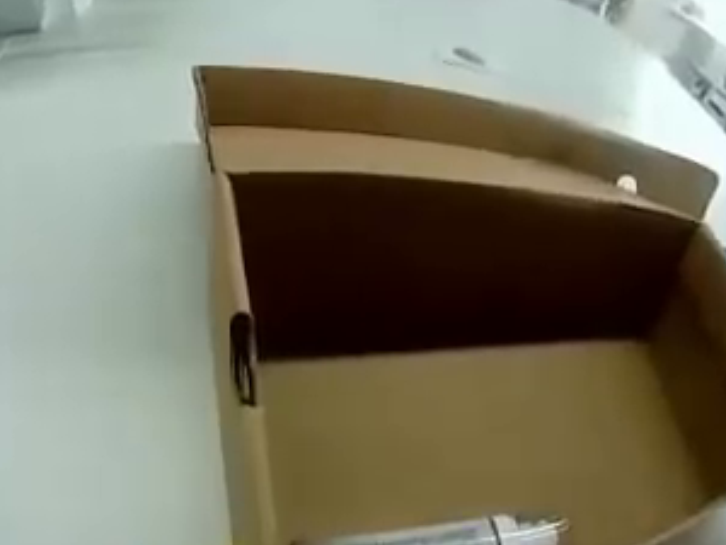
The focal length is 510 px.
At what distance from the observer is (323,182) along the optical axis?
192mm

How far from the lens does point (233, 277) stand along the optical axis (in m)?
0.142

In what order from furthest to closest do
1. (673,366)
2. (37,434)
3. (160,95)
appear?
(160,95), (673,366), (37,434)

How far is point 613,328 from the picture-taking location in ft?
1.034

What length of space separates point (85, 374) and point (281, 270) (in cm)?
10.2

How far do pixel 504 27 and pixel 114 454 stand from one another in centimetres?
76.0

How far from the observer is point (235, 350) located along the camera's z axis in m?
0.136

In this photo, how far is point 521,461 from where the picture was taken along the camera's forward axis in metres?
0.234

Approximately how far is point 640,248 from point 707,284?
0.183 feet

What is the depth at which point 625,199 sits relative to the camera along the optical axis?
267 mm

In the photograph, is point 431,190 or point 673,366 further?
point 673,366

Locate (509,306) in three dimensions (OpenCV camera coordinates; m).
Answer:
(0.081, 0.017, 0.272)

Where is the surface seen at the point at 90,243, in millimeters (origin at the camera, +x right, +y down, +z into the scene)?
(-148, -19, 251)

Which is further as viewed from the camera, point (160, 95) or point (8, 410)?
point (160, 95)

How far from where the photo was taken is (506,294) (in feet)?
0.871

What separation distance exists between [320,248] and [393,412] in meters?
0.084

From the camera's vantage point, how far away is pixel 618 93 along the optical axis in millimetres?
671

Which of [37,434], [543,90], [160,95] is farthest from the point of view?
[543,90]

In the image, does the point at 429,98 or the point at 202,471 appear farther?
the point at 429,98

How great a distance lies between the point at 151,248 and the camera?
0.853 ft

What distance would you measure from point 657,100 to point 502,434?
774 mm

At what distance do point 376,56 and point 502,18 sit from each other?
1.253ft

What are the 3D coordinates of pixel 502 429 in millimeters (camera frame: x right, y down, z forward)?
(72, 77, 242)
